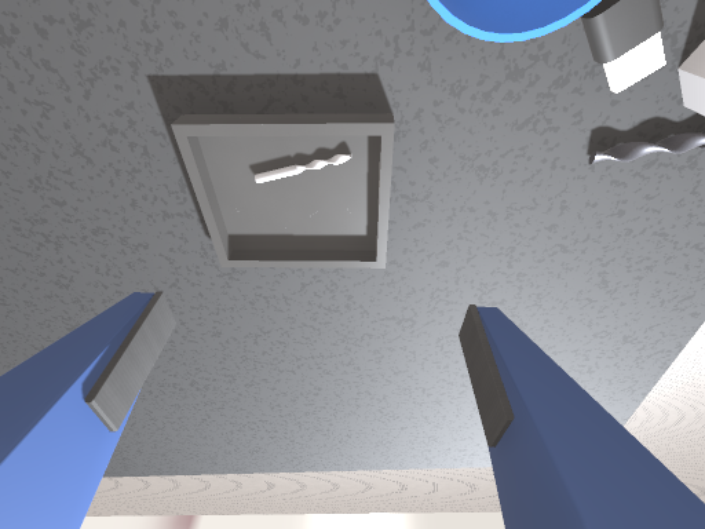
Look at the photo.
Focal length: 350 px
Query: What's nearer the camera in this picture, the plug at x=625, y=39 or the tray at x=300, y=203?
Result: The plug.
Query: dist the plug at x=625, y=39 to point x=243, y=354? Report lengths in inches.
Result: About 14.0 inches.
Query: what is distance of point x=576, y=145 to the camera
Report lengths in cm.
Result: About 20.0 centimeters.
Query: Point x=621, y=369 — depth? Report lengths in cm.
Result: About 34.8 centimeters.
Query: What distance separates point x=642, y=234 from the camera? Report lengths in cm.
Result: About 24.0 centimeters.
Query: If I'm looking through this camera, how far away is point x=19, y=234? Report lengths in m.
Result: About 0.255 meters.
